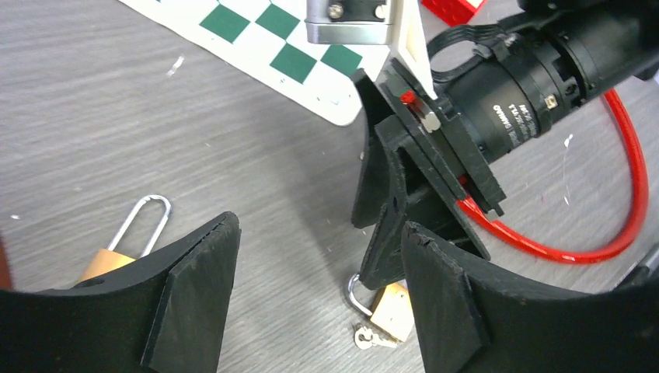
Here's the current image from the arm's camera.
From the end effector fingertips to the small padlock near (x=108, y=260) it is 6in.
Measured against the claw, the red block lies right.
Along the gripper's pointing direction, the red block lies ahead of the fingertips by 13in.
